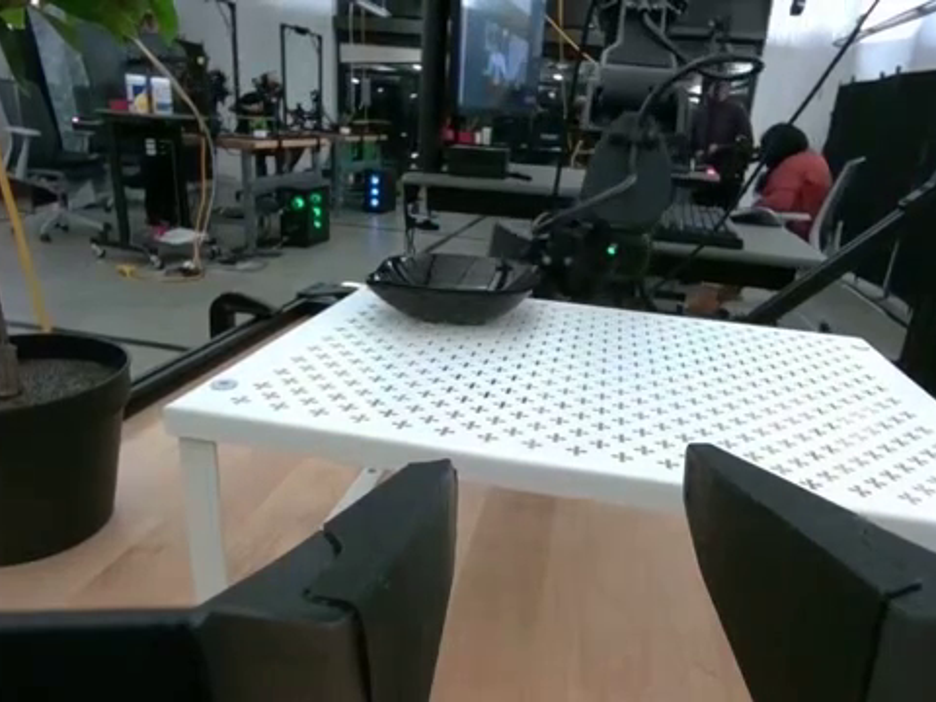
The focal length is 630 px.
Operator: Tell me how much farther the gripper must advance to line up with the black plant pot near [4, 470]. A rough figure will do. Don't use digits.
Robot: One hundred seventy-eight millimetres
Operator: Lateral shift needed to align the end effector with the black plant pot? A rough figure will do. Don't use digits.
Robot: Left two hundred sixty-three millimetres
